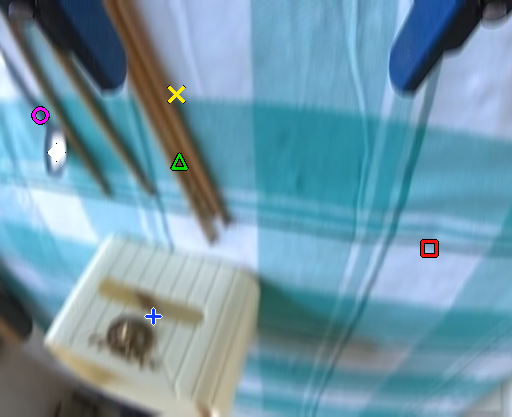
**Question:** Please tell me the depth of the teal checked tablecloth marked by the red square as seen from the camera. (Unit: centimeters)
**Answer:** 24.1cm

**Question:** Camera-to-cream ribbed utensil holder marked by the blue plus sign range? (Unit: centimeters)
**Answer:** 26.8cm

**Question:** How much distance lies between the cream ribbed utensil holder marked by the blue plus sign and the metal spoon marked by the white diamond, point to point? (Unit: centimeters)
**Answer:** 15.1cm

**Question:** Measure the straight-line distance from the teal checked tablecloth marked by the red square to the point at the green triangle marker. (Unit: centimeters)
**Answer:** 19.0cm

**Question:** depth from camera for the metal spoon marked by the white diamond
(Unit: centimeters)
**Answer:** 25.0cm

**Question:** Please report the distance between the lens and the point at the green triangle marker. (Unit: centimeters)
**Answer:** 23.9cm

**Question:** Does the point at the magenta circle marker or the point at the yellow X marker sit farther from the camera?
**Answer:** the point at the magenta circle marker

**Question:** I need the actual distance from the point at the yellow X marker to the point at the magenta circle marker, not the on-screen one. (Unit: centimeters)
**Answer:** 13.3cm

